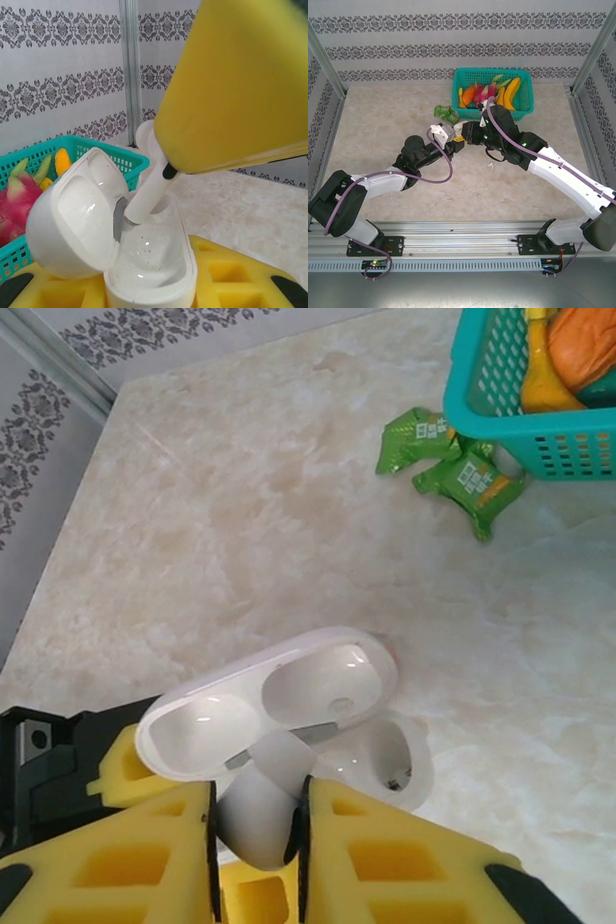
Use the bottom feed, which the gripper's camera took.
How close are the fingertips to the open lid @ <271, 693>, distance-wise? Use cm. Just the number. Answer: 3
